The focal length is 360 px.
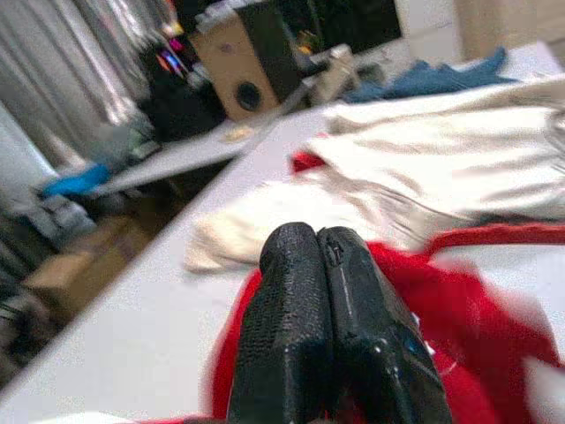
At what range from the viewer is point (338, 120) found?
0.529 m

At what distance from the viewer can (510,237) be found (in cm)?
35.6

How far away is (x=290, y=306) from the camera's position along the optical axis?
6.2cm

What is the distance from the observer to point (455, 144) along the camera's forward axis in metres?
0.407

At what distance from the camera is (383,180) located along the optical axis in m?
0.423

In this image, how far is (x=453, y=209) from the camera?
14.25 inches

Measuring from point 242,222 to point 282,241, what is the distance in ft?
1.479

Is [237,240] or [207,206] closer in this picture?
[237,240]

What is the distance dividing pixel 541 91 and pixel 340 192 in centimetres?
27.4

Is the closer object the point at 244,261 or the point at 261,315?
the point at 261,315

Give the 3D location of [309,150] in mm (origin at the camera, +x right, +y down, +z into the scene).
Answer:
(44, -108, 595)

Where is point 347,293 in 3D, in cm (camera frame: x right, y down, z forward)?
(1.2, 1.4, 6.5)

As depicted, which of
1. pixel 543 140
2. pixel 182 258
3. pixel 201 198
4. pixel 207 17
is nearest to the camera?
pixel 543 140

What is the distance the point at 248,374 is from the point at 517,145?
0.407 metres

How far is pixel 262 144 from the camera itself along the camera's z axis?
95.8cm

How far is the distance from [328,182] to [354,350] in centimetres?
46.1

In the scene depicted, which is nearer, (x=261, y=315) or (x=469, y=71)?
(x=261, y=315)

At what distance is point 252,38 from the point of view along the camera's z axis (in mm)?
1141

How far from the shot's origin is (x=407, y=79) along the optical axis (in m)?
0.761

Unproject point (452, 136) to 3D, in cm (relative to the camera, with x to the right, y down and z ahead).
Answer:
(19.6, -9.2, 41.1)

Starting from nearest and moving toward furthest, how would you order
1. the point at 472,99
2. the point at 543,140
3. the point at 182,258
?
the point at 543,140 → the point at 472,99 → the point at 182,258

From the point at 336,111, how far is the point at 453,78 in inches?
11.54

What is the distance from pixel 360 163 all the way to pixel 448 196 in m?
0.121
